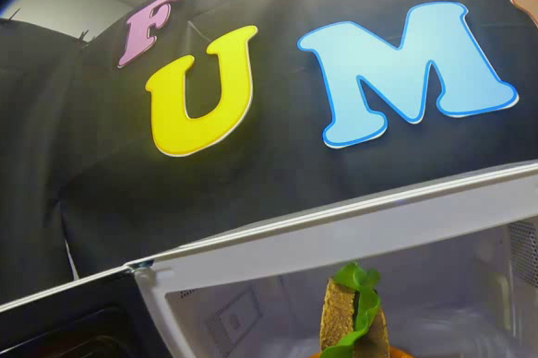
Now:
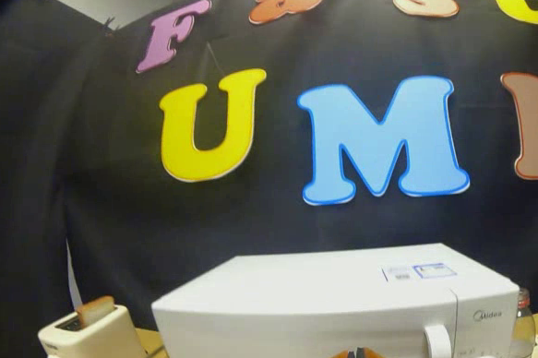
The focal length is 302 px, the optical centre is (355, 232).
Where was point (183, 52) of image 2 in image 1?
[163, 36]
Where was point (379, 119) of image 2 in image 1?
[396, 45]
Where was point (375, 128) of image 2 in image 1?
[394, 54]
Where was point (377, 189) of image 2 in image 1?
[413, 116]
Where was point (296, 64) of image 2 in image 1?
[288, 16]
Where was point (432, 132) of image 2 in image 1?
[459, 49]
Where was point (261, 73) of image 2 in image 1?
[251, 28]
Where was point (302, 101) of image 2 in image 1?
[303, 44]
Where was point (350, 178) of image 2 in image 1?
[377, 109]
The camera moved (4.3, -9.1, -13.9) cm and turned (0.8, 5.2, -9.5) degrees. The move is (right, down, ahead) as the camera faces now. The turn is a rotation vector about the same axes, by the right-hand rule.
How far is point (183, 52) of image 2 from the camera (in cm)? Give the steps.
In image 1: (163, 36)
Lens distortion: too large to triangulate
Depth by eye ≈ 63.1 cm
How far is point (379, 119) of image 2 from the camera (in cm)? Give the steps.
In image 1: (396, 45)
Lens distortion: too large to triangulate
Depth by eye ≈ 59.5 cm
